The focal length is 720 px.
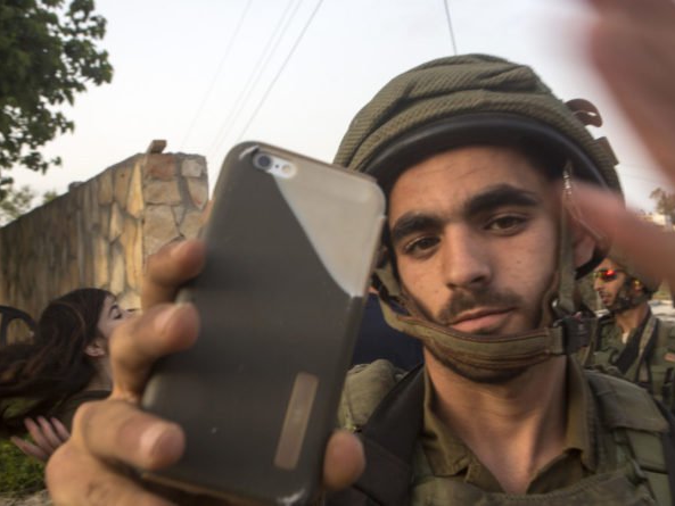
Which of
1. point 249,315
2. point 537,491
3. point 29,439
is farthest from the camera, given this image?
point 29,439

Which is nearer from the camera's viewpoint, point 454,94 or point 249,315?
point 249,315

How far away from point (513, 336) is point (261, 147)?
0.74 metres

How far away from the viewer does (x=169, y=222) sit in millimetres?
5226

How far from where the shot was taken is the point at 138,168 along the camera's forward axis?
536cm

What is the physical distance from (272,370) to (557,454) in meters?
0.90

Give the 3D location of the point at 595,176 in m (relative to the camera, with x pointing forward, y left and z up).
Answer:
(1.79, -0.65, 0.19)

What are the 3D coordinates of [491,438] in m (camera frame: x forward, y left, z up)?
(1.65, -0.35, -0.43)

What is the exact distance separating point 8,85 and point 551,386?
6.80 m

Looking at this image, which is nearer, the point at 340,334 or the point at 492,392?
the point at 340,334

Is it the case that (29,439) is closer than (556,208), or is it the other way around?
(556,208)

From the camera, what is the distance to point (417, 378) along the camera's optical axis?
173 centimetres

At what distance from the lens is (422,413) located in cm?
165

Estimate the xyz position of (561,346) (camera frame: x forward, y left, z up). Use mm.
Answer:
(1572, -493, -205)

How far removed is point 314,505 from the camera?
1243mm

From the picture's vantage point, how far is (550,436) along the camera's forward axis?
5.46 ft

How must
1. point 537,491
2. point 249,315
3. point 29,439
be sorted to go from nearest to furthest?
point 249,315 < point 537,491 < point 29,439

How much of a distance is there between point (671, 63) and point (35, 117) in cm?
978

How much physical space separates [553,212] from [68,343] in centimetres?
249

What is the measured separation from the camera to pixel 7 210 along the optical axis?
30326 millimetres

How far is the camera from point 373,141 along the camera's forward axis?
174 cm

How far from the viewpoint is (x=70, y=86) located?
9.05m

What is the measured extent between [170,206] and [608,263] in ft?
10.5
